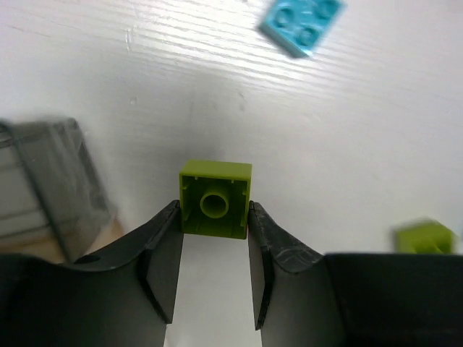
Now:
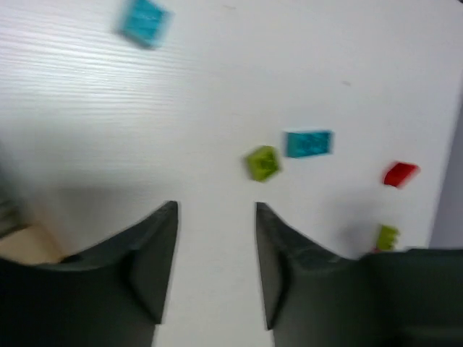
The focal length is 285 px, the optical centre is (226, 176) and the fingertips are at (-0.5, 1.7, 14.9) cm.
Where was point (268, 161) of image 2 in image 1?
[432, 252]
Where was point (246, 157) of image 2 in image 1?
[396, 231]
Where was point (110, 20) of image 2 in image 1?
[257, 13]
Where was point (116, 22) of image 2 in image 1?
[263, 16]
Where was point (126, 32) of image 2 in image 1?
[271, 30]
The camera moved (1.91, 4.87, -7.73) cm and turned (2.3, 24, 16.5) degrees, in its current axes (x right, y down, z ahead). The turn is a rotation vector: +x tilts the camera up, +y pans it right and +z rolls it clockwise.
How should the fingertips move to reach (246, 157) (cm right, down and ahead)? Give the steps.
Same point in image 1: (396, 231)
Lens distortion: small
With the camera's turn undone = (396, 231) rotated by (-2.3, -24, -16.5) degrees = (270, 206)
Parallax in y = 206 - 157 = 49 px
Pixels from centre = 206 - 176 = 30 px
Depth = (focal length * move down - pixels from centre * move ahead) / parallax = (285 * 4.87 - 30 * (-7.73)) / 49 = (1387.95 - (-231.9)) / 49 = 1619.85 / 49 = 33.1 cm
Right of the camera = (x - centre x) * depth / focal length = (246 - 226) * 33.1 / 285 = 2.3 cm
Down from the camera = (y - centre y) * depth / focal length = (157 - 176) * 33.1 / 285 = -2.2 cm
From the fingertips = (right, down, depth) - fingertips = (2.3, -2.2, 33.1) - (-0.5, 1.7, 14.9) = (2.8, -3.9, 18.2) cm
Between the fingers? no
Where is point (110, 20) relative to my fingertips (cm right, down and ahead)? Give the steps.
Same point in image 1: (257, 13)
Lens distortion: small
With the camera's turn undone = (257, 13) rotated by (-2.3, -24, -16.5) degrees = (87, 31)
Parallax in x = 87 - 110 = -23 px
Pixels from centre = 87 - 226 = -139 px
Depth = (focal length * move right - pixels from centre * move ahead) / parallax = (285 * 1.91 - (-139) * (-7.73)) / (-23) = (544.35 - 1074.47) / (-23) = -530.12 / (-23) = 23.0 cm
Right of the camera ~ -9.4 cm
Down from the camera ~ -12.8 cm
From the fingertips = (right, down, depth) - fingertips = (-9.4, -12.8, 23.0) - (-0.5, 1.7, 14.9) = (-8.9, -14.5, 8.1) cm
Between the fingers? no
